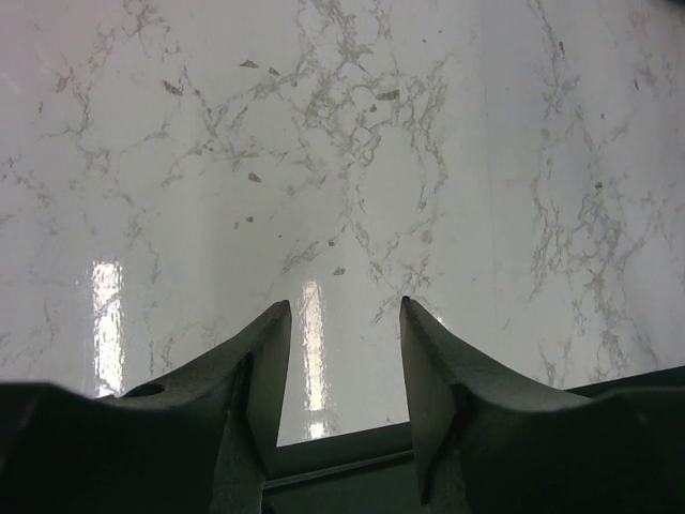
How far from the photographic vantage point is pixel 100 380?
11.42 inches

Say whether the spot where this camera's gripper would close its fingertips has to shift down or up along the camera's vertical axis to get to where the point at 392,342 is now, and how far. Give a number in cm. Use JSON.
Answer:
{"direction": "down", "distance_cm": 5.6}

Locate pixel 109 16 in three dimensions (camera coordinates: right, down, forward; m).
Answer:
(-0.172, -0.174, 0.299)

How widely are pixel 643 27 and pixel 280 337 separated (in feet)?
2.117

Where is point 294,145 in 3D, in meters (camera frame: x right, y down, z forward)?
(-0.045, -0.094, 0.348)

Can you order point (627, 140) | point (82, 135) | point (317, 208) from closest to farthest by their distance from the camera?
1. point (82, 135)
2. point (317, 208)
3. point (627, 140)

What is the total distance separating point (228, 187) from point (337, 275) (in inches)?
4.50

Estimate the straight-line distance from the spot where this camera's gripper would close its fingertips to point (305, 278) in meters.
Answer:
0.202

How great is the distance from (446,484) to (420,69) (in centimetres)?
39.0

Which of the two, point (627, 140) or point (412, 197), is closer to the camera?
point (412, 197)

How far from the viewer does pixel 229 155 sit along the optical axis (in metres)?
0.328

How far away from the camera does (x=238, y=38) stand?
0.333 metres

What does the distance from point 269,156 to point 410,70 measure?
16.4 cm

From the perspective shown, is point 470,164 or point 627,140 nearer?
point 470,164

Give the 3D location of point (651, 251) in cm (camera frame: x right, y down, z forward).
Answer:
(37.9, -0.9, 51.9)

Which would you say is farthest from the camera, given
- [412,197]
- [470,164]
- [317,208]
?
[470,164]

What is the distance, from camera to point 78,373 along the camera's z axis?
11.23 inches

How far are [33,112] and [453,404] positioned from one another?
0.332 meters

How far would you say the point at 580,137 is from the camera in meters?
0.477

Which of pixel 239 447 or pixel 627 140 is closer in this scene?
pixel 239 447

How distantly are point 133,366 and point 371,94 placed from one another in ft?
0.971

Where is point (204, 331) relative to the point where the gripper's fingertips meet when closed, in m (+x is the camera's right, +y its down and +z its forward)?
(-0.107, 0.037, 0.168)

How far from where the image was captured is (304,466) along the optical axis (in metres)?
0.346

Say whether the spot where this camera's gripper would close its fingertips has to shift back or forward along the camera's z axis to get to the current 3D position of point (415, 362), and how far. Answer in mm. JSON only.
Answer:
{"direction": "back", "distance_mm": 33}

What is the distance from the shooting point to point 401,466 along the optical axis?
376mm

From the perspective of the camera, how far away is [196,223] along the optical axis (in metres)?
0.317

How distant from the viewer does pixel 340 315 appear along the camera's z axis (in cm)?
36.0
